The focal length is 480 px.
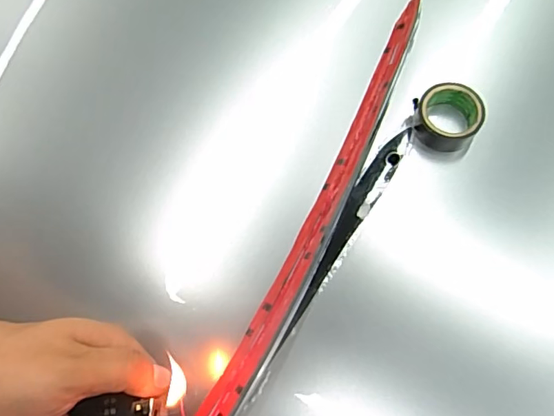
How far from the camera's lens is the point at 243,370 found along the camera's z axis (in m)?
0.30

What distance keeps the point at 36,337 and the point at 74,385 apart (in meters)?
0.03

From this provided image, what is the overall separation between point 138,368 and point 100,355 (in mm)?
23

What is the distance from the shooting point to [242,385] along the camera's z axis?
11.49 inches

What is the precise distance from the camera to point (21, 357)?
251mm

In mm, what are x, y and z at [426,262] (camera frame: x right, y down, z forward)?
(280, 101, 904)

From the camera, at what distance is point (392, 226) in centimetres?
87.4

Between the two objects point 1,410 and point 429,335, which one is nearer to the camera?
point 1,410

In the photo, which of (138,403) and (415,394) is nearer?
(138,403)

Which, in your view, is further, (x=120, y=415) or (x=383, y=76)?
(x=383, y=76)

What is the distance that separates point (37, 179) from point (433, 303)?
4.703ft

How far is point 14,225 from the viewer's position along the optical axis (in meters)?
1.64

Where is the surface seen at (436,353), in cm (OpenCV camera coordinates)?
(29.2, 26.7, 88.5)

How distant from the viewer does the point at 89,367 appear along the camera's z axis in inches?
10.31

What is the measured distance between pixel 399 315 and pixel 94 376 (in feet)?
2.35

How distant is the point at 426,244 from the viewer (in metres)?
0.91

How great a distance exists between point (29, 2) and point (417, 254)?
116.7 centimetres

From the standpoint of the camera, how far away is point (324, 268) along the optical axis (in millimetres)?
327

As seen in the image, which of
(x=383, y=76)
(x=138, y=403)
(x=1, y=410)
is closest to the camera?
(x=1, y=410)

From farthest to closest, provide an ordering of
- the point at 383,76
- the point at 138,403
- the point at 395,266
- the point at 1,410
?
the point at 395,266
the point at 383,76
the point at 138,403
the point at 1,410

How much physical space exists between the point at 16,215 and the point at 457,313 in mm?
1446

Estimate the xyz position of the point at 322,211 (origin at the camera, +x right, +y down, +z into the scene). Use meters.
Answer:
(0.031, 0.003, 0.328)

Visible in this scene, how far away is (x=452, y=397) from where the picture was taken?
90.0 centimetres
